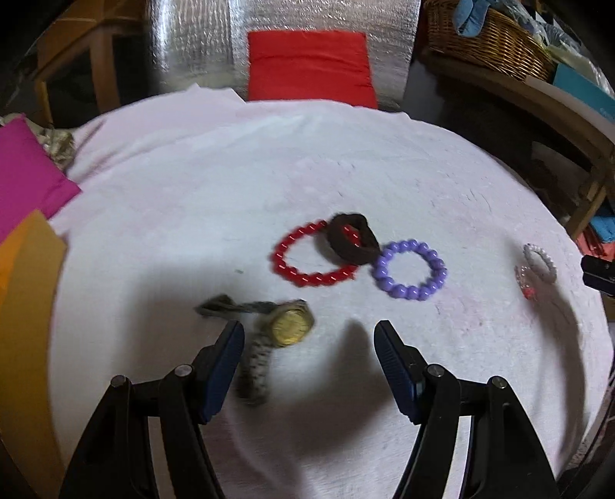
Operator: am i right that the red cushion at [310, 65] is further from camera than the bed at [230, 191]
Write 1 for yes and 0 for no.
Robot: 1
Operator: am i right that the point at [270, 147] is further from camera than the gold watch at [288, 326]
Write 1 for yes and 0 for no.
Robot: 1
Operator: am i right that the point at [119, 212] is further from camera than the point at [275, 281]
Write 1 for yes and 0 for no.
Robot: 1
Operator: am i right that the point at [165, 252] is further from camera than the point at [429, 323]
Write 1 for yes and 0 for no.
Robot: 1
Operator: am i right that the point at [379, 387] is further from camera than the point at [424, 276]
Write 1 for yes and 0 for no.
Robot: 0
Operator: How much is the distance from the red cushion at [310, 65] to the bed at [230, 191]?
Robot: 0.624 metres
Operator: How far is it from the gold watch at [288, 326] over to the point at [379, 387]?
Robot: 0.062 metres
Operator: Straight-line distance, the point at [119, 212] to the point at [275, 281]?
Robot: 0.213 metres
